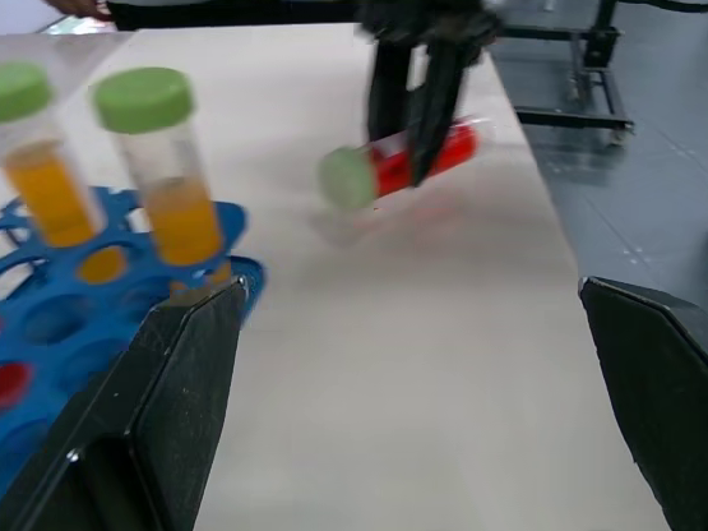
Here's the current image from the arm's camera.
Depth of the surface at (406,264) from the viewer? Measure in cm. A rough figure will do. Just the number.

27

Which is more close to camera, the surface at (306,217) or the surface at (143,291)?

surface at (143,291)

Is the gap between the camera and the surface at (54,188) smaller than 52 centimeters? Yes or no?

Yes.

